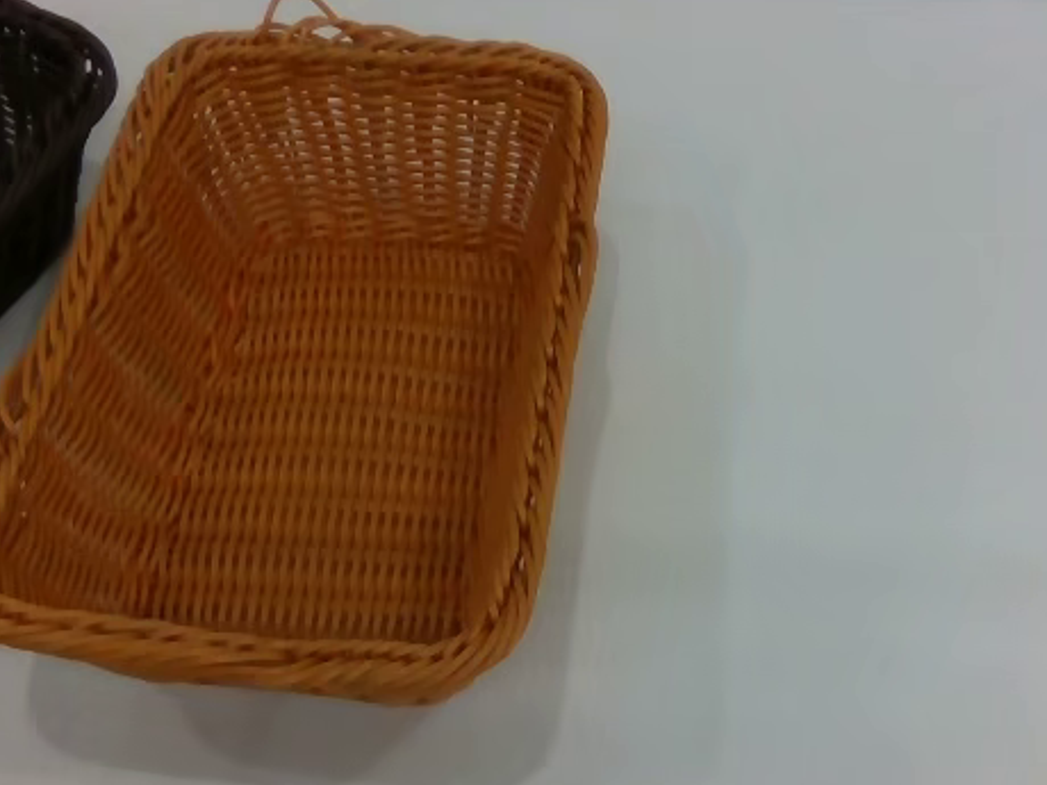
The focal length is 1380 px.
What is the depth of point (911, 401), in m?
0.59
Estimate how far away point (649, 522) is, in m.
0.56
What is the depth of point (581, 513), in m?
0.56
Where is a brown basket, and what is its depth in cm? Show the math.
Location: (265, 467)
Edge pixels: (58, 292), (562, 418)
Span in pixels = sqrt((562 - 58)^2 + (418 - 292)^2) = 520 px
Physical span ≈ 19.5 cm
Distance = focal length * physical span / span in pixels = 1380 * 19.5 / 520 = 51.8 cm
